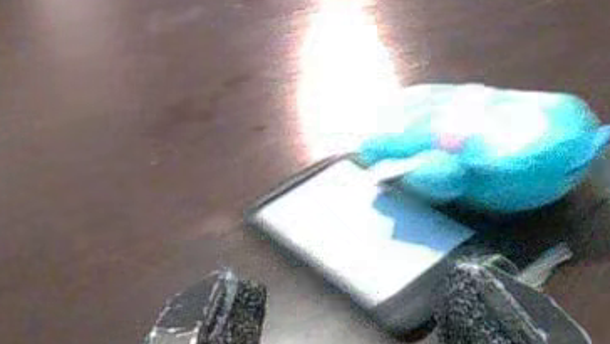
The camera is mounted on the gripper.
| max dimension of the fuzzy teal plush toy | 93 mm. |
